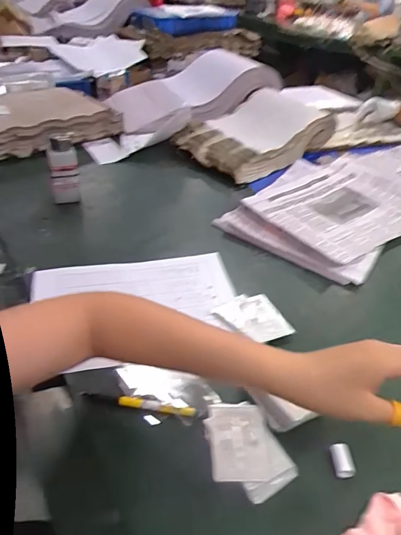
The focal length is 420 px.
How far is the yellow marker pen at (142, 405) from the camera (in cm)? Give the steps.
Edge pixels: (82, 394), (201, 415)
True size across the line of sight ≈ 13.9 cm
Apparent size = √((201 - 82)² + (415 - 394)²) = 121 px
Distance = focal length · true size / apparent size = 420 · 13.9 / 121 = 48.2 cm
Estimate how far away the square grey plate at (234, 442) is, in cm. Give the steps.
Edge pixels: (239, 403), (239, 482)
True size across the line of sight ≈ 8.4 cm
Apparent size = 482 - 403 = 79 px
Distance = focal length · true size / apparent size = 420 · 8.4 / 79 = 44.7 cm
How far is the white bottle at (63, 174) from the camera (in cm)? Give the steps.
Edge pixels: (58, 135), (69, 203)
True size across the line of sight ≈ 13.2 cm
Apparent size = √((69 - 58)² + (203 - 135)²) = 69 px
Distance = focal length · true size / apparent size = 420 · 13.2 / 69 = 80.3 cm
